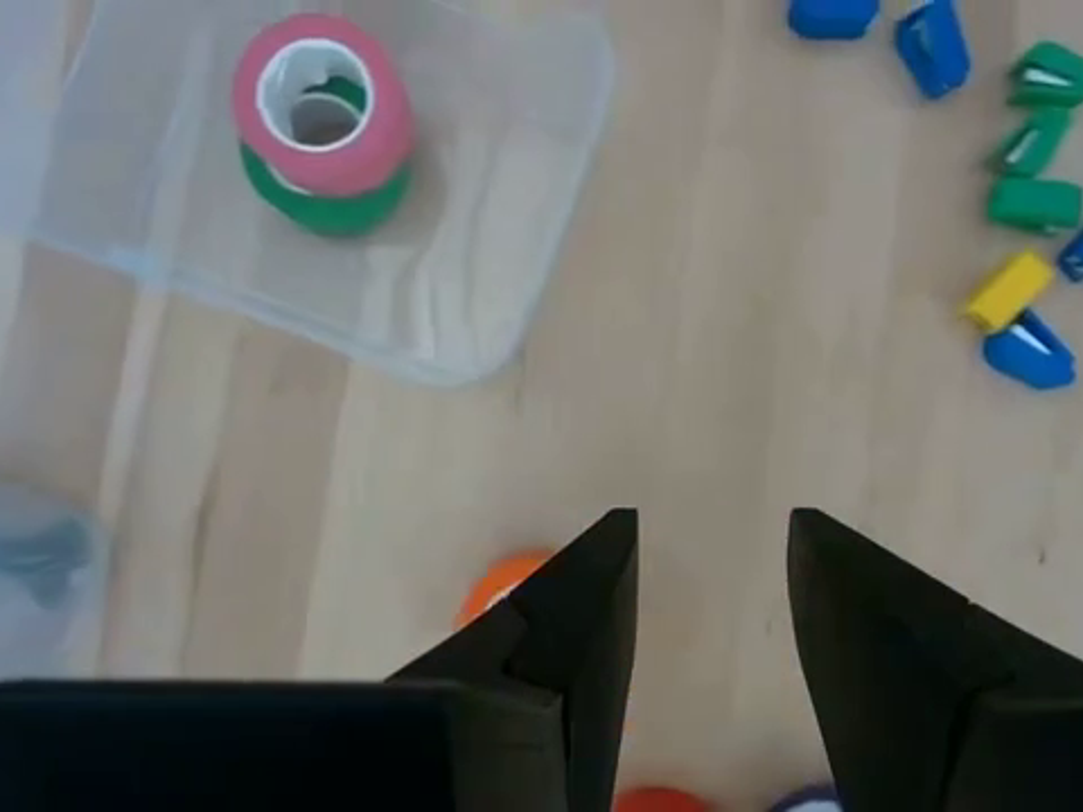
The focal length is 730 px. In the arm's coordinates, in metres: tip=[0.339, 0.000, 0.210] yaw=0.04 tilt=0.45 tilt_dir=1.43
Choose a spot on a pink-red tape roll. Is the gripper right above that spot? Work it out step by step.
Pink-red tape roll: at (312, 48)
Going straight down, the gripper lands at: (625, 504)
Error right in the image ~ -0.120 m
Error up in the image ~ 0.169 m
Image right, in the arm's axes = (cos(yaw), sin(yaw)) = (cos(0.04), sin(0.04)) = (0.999, 0.040)
Image up, in the arm's axes = (-sin(yaw), cos(yaw)) = (-0.040, 0.999)
Move = error right * image right + error up * image up = -0.120 * (0.999, 0.040) + 0.169 * (-0.040, 0.999) = (-0.127, 0.164) m
Goal = tip + move = (0.339, 0.000) + (-0.127, 0.164) = (0.212, 0.164) m
Distance to move = sqrt((-0.127)**2 + 0.164**2) = 0.207 m
Lined up (within 0.02 m)? 0.207 >= 0.02, so no
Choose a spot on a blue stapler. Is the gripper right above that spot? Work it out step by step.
Blue stapler: at (935, 55)
Going straight down, the gripper lands at: (625, 504)
Error right in the image ~ 0.138 m
Error up in the image ~ 0.202 m
Image right, in the arm's axes = (cos(yaw), sin(yaw)) = (cos(0.04), sin(0.04)) = (0.999, 0.040)
Image up, in the arm's axes = (-sin(yaw), cos(yaw)) = (-0.040, 0.999)
Move = error right * image right + error up * image up = 0.138 * (0.999, 0.040) + 0.202 * (-0.040, 0.999) = (0.130, 0.207) m
Goal = tip + move = (0.339, 0.000) + (0.130, 0.207) = (0.469, 0.207) m
Distance to move = sqrt(0.130**2 + 0.207**2) = 0.244 m
Lined up (within 0.02 m)? 0.244 >= 0.02, so no
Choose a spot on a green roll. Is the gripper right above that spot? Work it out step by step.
Green roll: at (328, 215)
Going straight down, the gripper lands at: (625, 504)
Error right in the image ~ -0.124 m
Error up in the image ~ 0.118 m
Image right, in the arm's axes = (cos(yaw), sin(yaw)) = (cos(0.04), sin(0.04)) = (0.999, 0.040)
Image up, in the arm's axes = (-sin(yaw), cos(yaw)) = (-0.040, 0.999)
Move = error right * image right + error up * image up = -0.124 * (0.999, 0.040) + 0.118 * (-0.040, 0.999) = (-0.129, 0.113) m
Goal = tip + move = (0.339, 0.000) + (-0.129, 0.113) = (0.210, 0.113) m
Distance to move = sqrt((-0.129)**2 + 0.113**2) = 0.171 m
Lined up (within 0.02 m)? 0.171 >= 0.02, so no
